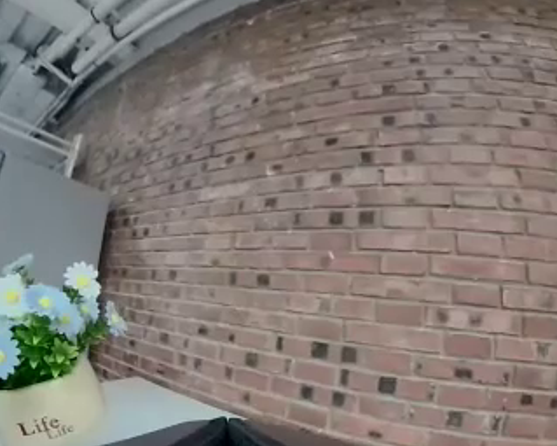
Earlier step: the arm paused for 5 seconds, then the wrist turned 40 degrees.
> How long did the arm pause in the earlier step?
The arm paused for 5 seconds.
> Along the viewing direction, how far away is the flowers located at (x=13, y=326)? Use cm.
13.9
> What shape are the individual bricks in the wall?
Rectangular
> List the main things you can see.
Brick wall, potted flowers, white surface, ceiling pipes
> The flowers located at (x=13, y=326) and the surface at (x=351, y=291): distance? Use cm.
66.4
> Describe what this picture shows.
A pot of white and pale blue flowers sits in the lower left in front of a large brick wall, with pale pipes overhead.
